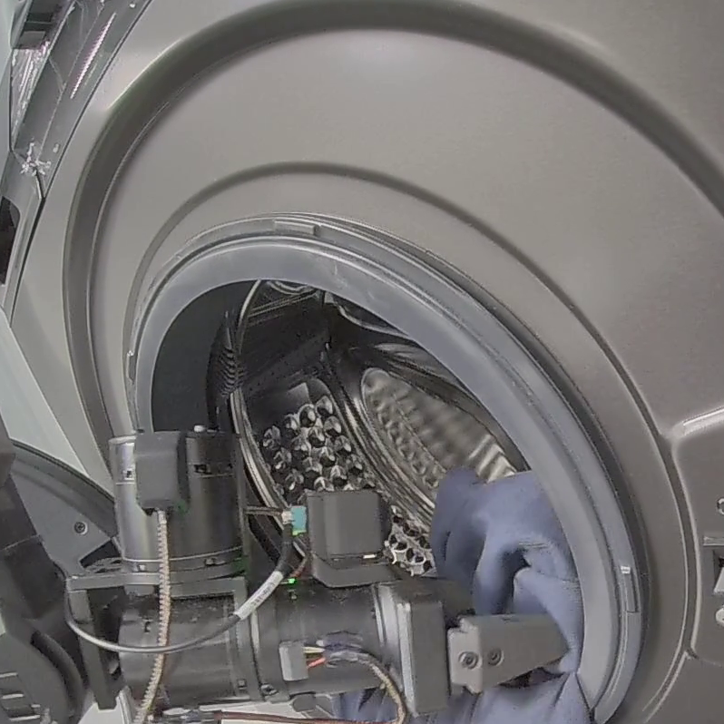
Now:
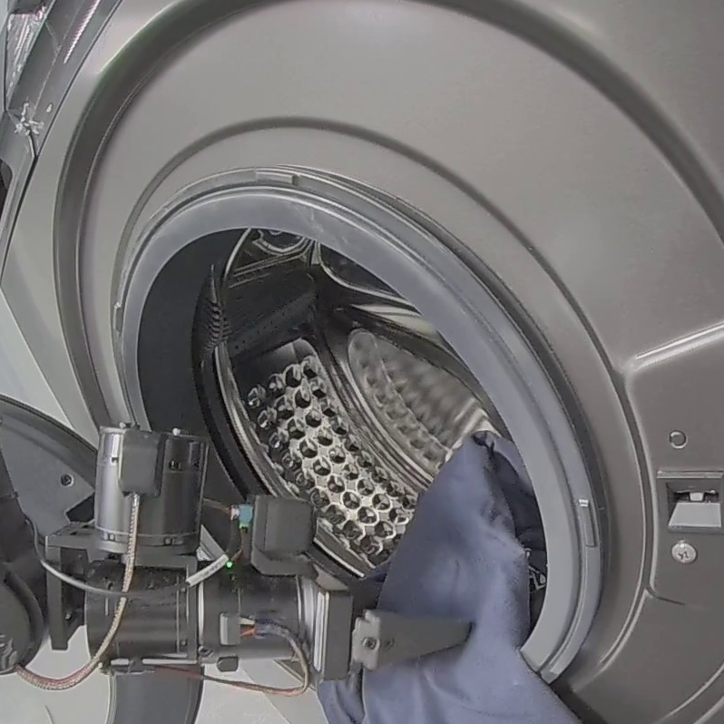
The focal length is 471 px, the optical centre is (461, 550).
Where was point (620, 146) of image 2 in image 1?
[673, 200]
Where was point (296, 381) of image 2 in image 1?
[310, 421]
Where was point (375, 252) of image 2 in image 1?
[403, 309]
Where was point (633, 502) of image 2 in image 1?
[676, 568]
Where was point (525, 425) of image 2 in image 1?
[565, 491]
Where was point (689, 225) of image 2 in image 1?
out of view
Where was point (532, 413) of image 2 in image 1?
[572, 479]
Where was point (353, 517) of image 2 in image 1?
hidden
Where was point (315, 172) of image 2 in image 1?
[335, 221]
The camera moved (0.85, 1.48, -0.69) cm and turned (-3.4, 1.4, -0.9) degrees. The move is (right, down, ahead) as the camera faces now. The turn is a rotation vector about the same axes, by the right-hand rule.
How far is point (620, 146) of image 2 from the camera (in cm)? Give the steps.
In image 1: (673, 200)
Lens distortion: too large to triangulate
Depth by eye ~ 8.8 cm
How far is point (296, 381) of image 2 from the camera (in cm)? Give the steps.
In image 1: (310, 421)
Lens distortion: too large to triangulate
Depth by eye ~ 53.1 cm
